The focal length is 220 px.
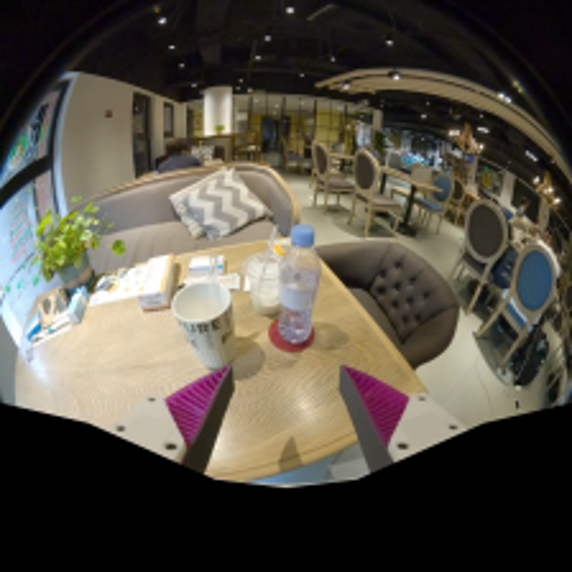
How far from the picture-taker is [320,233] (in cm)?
249.8

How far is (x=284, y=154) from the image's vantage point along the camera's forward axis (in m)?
5.355

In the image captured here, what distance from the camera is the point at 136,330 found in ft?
1.308

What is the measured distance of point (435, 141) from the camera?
4.682 metres

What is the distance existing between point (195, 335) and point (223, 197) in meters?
1.103

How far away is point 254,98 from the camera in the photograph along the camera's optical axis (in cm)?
423.2

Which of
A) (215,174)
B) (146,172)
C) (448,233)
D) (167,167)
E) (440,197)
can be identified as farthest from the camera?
(146,172)

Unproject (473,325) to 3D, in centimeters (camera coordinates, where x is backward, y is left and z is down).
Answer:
(-139.6, -162.9, 35.7)

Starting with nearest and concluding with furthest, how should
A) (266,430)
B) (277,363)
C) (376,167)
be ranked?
(266,430) < (277,363) < (376,167)

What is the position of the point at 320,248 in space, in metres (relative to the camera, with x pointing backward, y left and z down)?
(-0.933, -0.140, -0.152)

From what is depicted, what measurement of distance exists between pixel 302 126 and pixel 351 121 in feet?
5.064

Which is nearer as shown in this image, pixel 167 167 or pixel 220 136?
pixel 167 167

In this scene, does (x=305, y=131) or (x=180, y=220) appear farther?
(x=305, y=131)

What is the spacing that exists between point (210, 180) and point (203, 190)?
0.337ft

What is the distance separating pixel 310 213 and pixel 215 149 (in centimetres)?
223.6

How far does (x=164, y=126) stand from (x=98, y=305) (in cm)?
540.6

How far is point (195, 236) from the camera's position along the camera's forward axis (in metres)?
1.190

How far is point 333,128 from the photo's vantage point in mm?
5211

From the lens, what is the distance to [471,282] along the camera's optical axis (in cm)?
190.7

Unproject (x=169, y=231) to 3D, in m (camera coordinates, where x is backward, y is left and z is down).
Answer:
(-1.219, 0.729, -0.333)

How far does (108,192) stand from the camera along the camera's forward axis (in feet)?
3.541

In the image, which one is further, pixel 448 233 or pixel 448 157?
pixel 448 157

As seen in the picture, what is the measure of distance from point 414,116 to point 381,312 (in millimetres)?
7317
